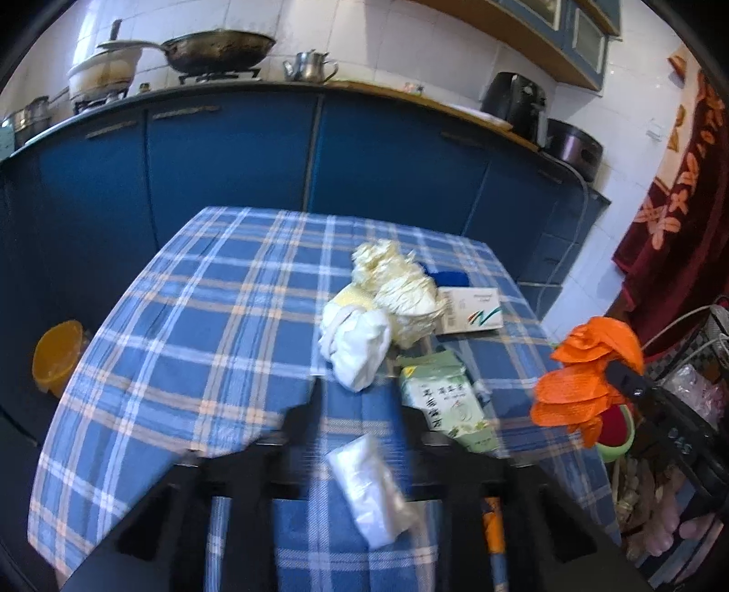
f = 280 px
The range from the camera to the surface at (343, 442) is 19cm.
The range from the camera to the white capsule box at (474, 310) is 30cm.
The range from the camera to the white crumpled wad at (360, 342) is 20cm.
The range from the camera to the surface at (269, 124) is 47cm.
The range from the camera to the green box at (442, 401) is 20cm.
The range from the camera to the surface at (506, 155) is 63cm.
